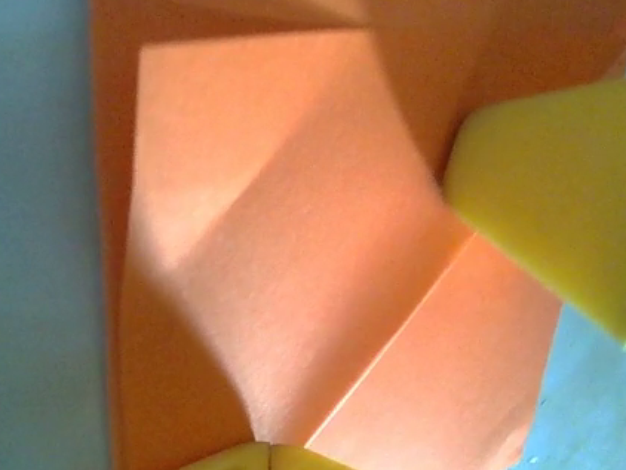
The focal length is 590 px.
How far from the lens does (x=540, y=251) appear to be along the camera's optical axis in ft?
0.250

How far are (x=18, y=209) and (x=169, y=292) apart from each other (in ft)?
0.068

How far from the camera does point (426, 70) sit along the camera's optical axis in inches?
3.32

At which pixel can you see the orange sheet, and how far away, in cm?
(290, 272), 8.2 cm

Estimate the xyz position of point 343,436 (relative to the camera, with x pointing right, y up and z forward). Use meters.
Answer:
(0.005, -0.035, 0.101)

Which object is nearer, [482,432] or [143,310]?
[143,310]

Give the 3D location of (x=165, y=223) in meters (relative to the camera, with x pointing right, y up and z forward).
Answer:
(-0.018, 0.001, 0.068)

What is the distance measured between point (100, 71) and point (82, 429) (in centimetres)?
4.4

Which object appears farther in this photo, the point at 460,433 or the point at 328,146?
the point at 460,433

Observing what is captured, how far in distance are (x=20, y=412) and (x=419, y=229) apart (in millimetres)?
63

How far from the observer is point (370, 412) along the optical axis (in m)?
0.103

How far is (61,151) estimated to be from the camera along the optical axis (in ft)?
0.195

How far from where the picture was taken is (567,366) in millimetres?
141

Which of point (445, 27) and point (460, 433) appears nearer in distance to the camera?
point (445, 27)

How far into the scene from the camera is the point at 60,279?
63 mm

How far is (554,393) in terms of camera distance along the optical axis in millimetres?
141

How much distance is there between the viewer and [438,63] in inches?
3.35

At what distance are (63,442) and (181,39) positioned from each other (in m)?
0.051
